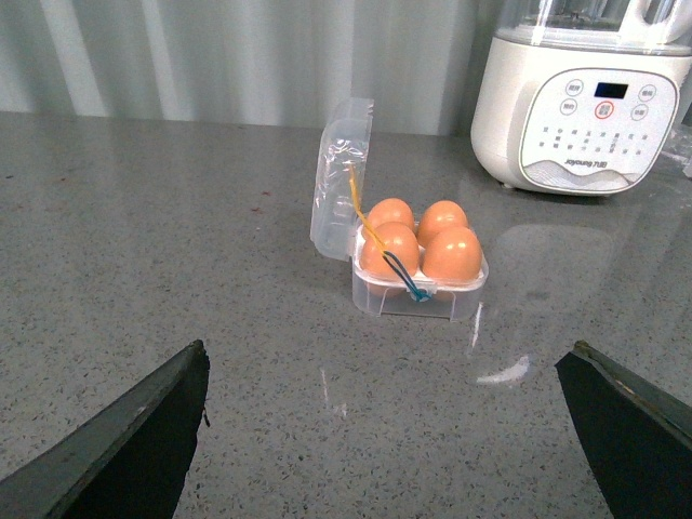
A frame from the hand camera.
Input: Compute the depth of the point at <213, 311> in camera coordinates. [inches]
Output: 12.7 in
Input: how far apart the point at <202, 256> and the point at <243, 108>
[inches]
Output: 17.6 in
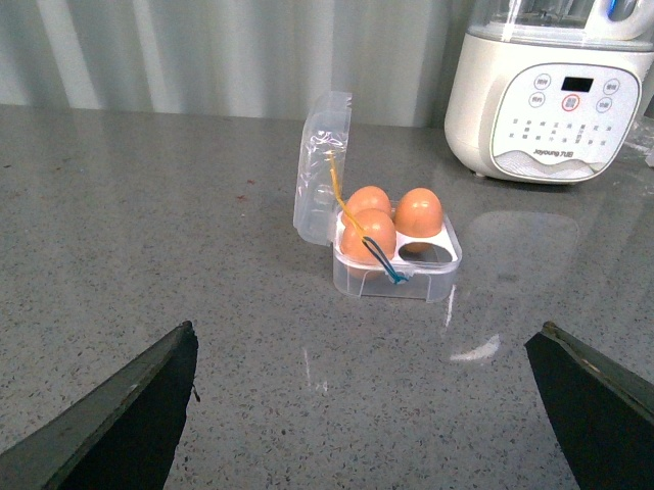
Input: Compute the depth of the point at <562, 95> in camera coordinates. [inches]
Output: 17.8 in
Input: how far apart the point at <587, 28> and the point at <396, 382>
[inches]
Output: 18.6 in
